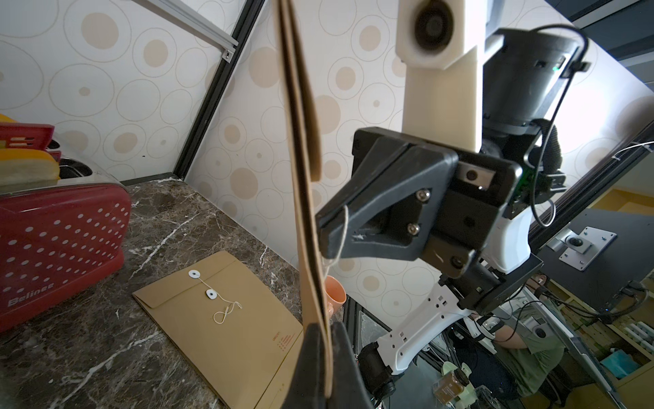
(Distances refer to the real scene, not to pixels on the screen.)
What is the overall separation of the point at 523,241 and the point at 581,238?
21.74 inches

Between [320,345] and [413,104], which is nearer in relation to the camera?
[320,345]

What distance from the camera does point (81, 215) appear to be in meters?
0.304

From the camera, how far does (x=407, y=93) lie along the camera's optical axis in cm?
14.6

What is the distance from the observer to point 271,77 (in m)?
0.707

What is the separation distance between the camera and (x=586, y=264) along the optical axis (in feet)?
1.953

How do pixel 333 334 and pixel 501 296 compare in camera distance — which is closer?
pixel 333 334

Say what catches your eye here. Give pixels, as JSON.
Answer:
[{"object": "string", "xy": [345, 227]}]

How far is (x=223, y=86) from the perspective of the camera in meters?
0.723

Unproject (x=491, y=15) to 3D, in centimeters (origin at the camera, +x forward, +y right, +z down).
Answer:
(10.6, 7.8, -8.3)

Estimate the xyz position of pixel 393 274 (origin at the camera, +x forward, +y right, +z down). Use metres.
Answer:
(0.795, 0.242, 0.226)

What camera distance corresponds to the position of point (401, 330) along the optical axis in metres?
0.486

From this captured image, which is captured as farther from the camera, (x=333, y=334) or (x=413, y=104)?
(x=413, y=104)

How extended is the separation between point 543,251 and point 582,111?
400 mm

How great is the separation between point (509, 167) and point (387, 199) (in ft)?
0.226

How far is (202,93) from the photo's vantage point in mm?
708

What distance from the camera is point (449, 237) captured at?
0.142 m

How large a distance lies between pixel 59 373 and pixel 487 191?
1.706ft
